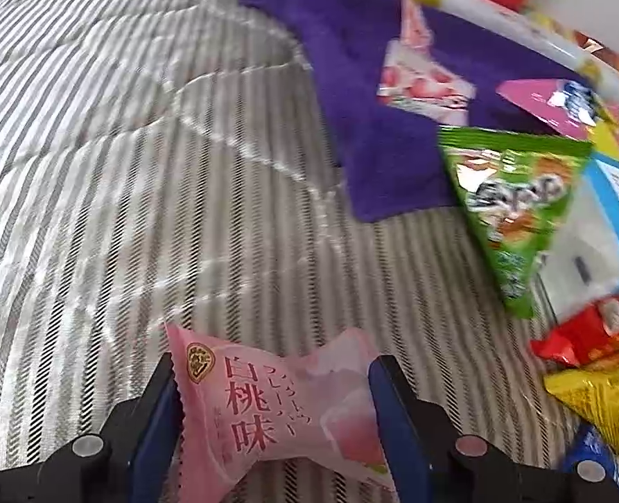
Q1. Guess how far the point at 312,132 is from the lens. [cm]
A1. 22.1

